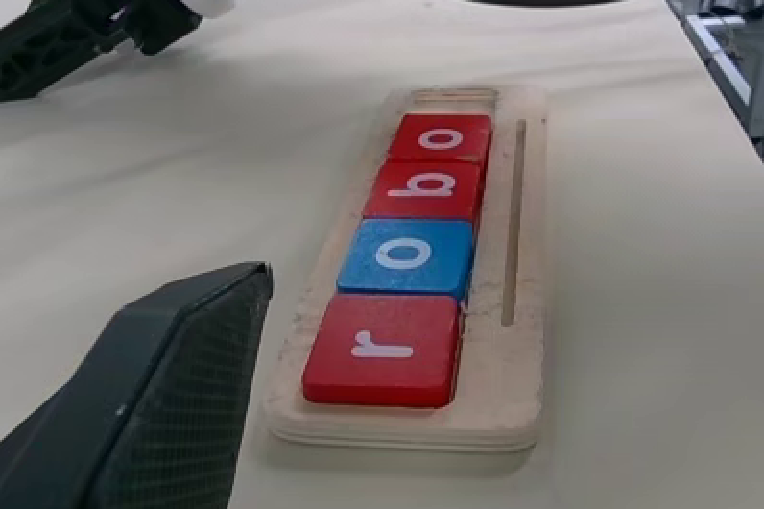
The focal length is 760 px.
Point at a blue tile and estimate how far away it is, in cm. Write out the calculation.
Pixel: (398, 256)
Opposite edges: (347, 254), (470, 260)
Size in pixels = √((470 − 347)² + (260 − 254)²) = 123 px
Actual size ≈ 3.3 cm
Distance from the camera = focal length × actual size ÷ size in pixels = 760 × 3.3 ÷ 123 = 20.4 cm
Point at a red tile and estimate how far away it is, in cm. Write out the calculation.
Pixel: (384, 352)
Opposite edges: (312, 347), (456, 353)
Size in pixels = √((456 − 312)² + (353 − 347)²) = 144 px
Actual size ≈ 3.3 cm
Distance from the camera = focal length × actual size ÷ size in pixels = 760 × 3.3 ÷ 144 = 17.4 cm
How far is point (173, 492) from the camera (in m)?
0.07
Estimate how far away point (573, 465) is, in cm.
15.4
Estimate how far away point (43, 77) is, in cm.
31.7
